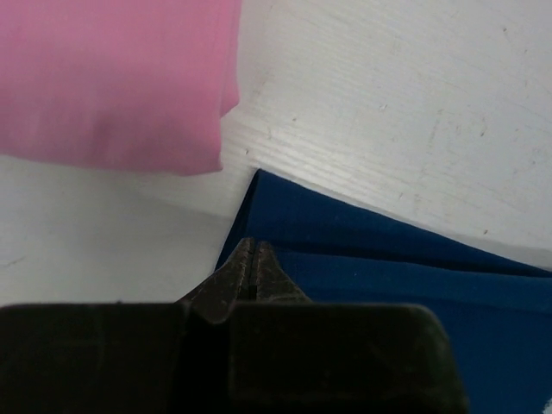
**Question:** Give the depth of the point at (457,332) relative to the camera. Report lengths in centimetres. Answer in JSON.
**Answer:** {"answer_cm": 22.5}

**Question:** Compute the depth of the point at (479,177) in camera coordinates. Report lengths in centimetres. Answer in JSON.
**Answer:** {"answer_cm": 21.0}

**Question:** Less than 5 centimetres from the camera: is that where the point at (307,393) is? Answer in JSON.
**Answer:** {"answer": true}

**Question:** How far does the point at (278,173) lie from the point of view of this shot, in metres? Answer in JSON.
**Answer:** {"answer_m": 0.189}

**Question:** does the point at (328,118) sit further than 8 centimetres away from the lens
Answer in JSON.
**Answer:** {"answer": true}

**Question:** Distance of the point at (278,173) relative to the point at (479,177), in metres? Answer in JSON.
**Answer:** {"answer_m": 0.129}

